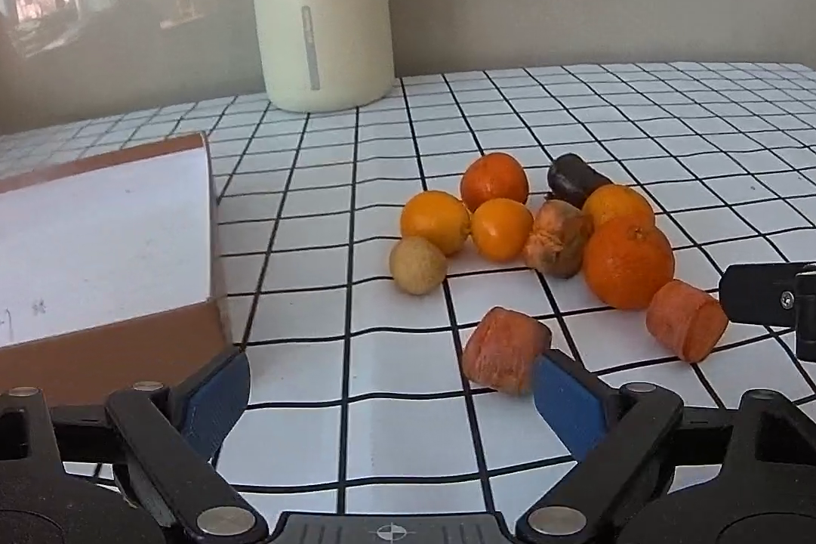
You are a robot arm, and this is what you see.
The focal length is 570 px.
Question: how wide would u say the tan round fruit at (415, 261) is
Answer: 2.6 cm

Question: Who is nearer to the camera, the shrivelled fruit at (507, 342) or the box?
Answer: The shrivelled fruit

